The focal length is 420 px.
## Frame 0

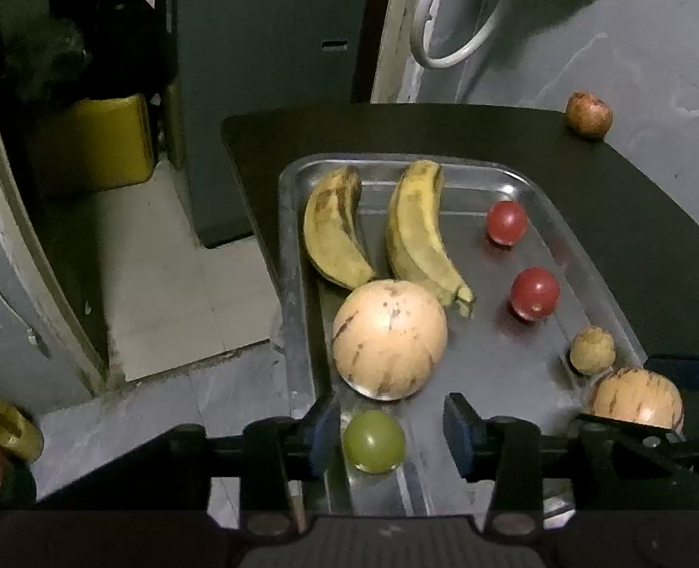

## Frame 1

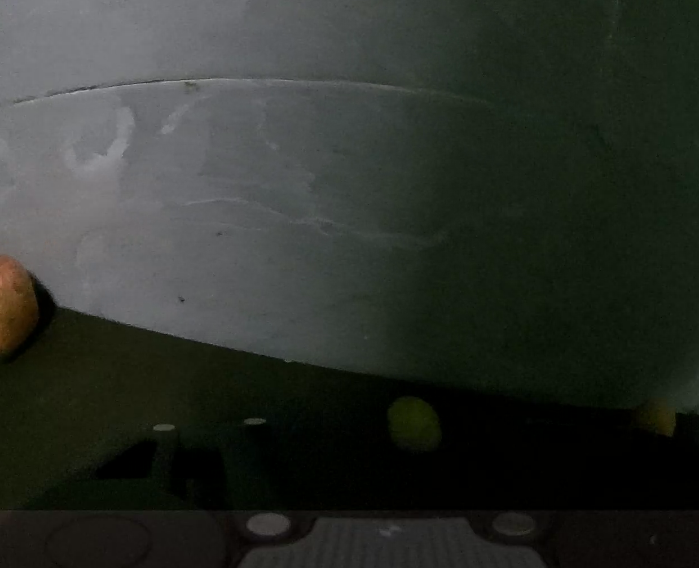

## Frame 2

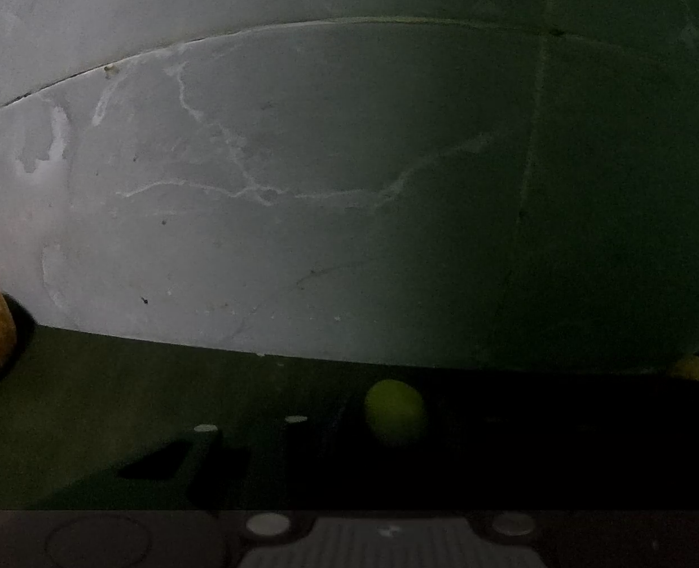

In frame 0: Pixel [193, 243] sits 1.278 m from the camera.
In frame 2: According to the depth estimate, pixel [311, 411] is 0.171 m from the camera.
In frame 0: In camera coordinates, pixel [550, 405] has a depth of 0.197 m.
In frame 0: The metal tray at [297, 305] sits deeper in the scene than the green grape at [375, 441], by 0.048 m.
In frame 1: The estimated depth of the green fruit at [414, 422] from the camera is 0.168 m.
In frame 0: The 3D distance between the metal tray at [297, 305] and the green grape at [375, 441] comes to 0.078 m.
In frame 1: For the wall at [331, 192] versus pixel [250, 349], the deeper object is pixel [250, 349].
